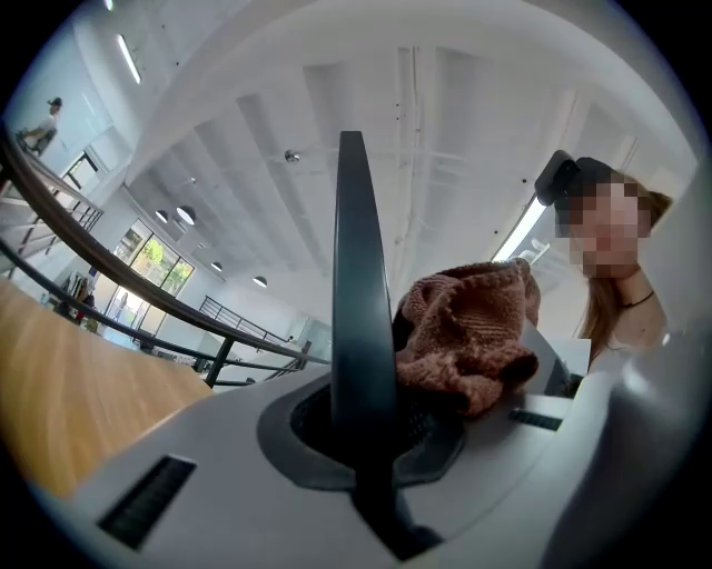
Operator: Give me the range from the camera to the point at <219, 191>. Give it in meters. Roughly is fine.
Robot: ~3.77 m.
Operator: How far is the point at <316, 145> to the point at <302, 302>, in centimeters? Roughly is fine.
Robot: ~571 cm.
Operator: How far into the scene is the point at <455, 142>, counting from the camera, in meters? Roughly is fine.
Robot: ~1.55 m.
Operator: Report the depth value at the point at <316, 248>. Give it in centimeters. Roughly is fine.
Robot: ~506 cm.
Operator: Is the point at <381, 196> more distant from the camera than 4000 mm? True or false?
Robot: False.
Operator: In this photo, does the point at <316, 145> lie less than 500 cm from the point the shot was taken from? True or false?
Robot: True.
